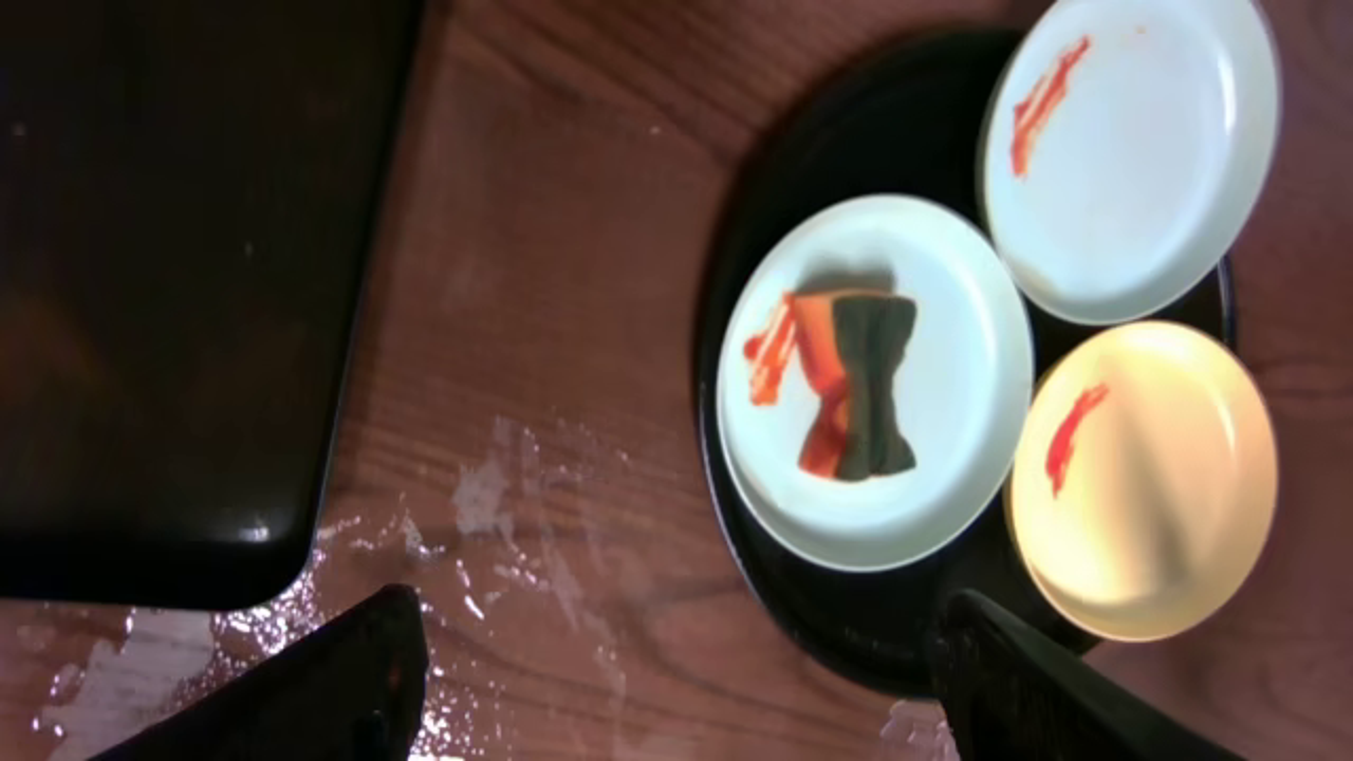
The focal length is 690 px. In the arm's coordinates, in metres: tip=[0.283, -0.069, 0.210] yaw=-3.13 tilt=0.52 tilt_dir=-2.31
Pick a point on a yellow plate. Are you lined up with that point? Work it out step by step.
Yellow plate: pixel (1144, 478)
Where the gripper would land: (496, 416)
Gap right in the picture ≈ 0.385 m
Gap up in the picture ≈ -0.052 m
Picture right, in the arm's axes = (cos(yaw), sin(yaw)) = (cos(-3.13), sin(-3.13)) = (-1.000, -0.012)
Picture up, in the arm's axes = (-sin(yaw), cos(yaw)) = (0.012, -1.000)
Move = gap right × picture right + gap up × picture up = 0.385 × (-1.000, -0.012) + (-0.052) × (0.012, -1.000) = (-0.386, 0.047) m
New position = tip + move = (0.283, -0.069) + (-0.386, 0.047) = (-0.103, -0.022) m
Distance to move = √((-0.386)² + 0.047²) = 0.389 m
Lined up (within 0.02 m)? 0.389 ≥ 0.02, so no
